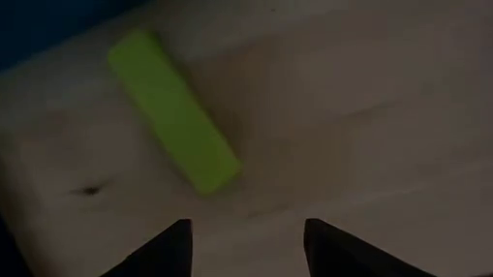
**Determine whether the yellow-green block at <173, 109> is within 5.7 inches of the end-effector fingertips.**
yes

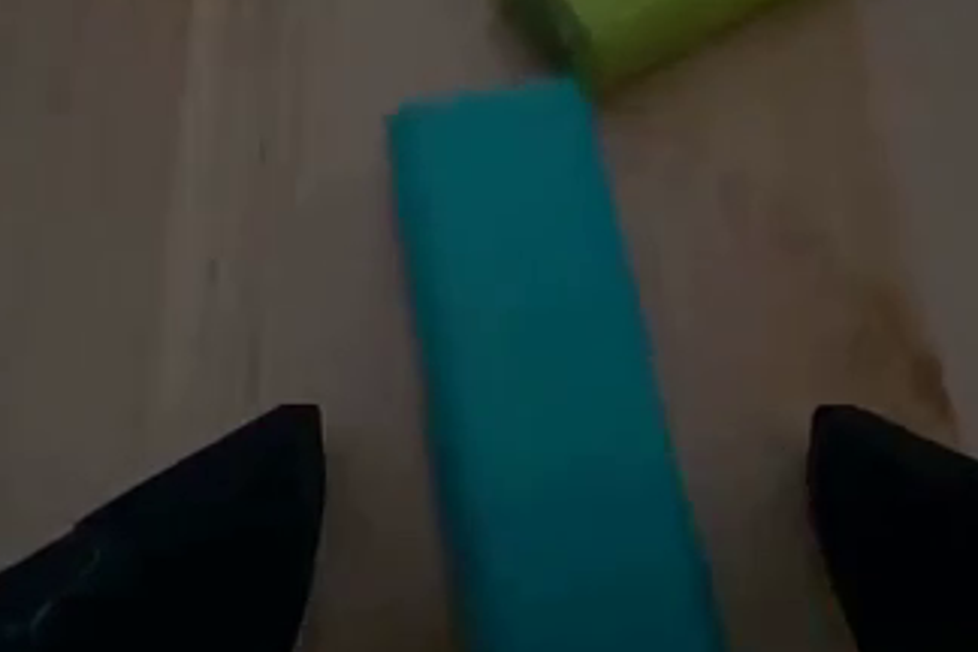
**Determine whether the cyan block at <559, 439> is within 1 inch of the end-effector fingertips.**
yes

